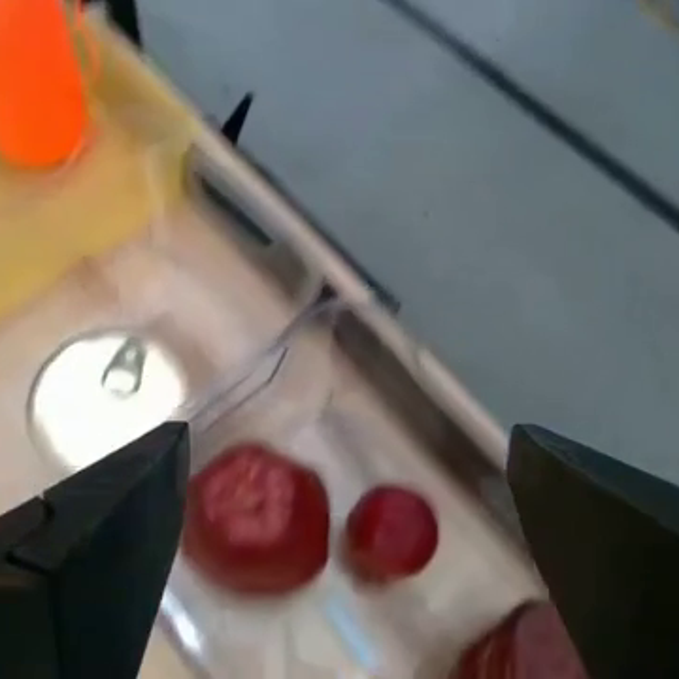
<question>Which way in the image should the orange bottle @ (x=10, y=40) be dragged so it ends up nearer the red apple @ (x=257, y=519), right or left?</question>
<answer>right</answer>
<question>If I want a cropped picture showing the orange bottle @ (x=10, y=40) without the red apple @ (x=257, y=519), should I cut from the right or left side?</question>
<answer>right</answer>
